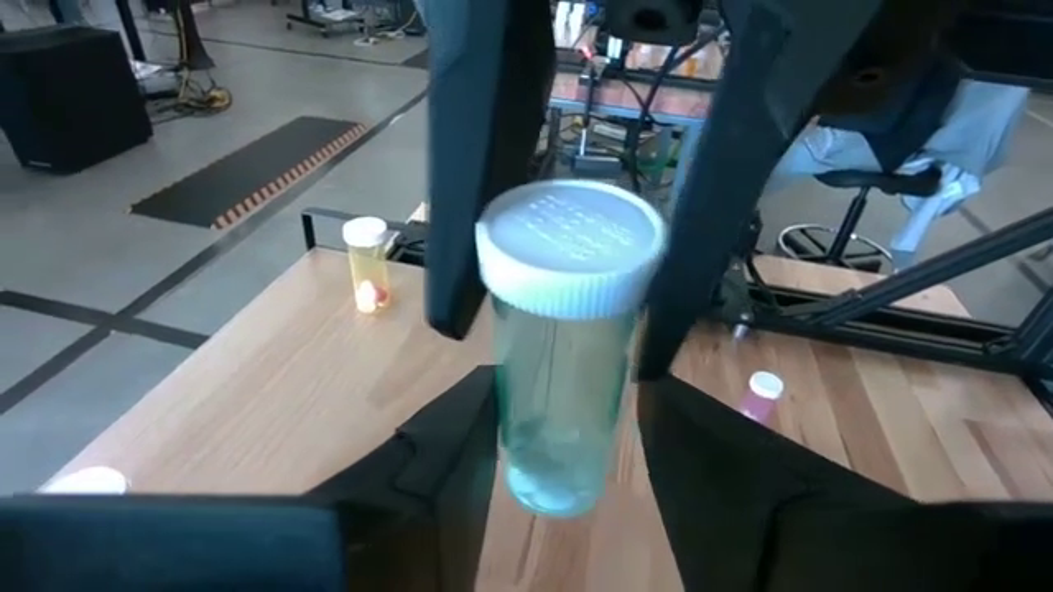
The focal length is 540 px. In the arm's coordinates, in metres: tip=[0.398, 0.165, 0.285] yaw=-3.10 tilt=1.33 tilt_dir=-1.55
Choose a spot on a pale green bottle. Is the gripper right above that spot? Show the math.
Pale green bottle: pixel (566, 344)
Going straight down, the gripper lands at: (579, 393)
Gap right in the picture ≈ -0.006 m
Gap up in the picture ≈ -0.015 m (measured parallel to the ground, though from here the point appears above the landing spot)
Picture right, in the arm's axes = (cos(yaw), sin(yaw)) = (cos(-3.10), sin(-3.10)) = (-0.999, -0.042)
Picture up, in the arm's axes = (-sin(yaw), cos(yaw)) = (0.042, -0.999)
Move = gap right × picture right + gap up × picture up = -0.006 × (-0.999, -0.042) + (-0.015) × (0.042, -0.999) = (0.005, 0.015) m
New position = tip + move = (0.398, 0.165) + (0.005, 0.015) = (0.403, 0.180) m
Distance to move = √(0.005² + 0.015²) = 0.016 m
Lined up (within 0.02 m)? 0.016 < 0.02, so yes
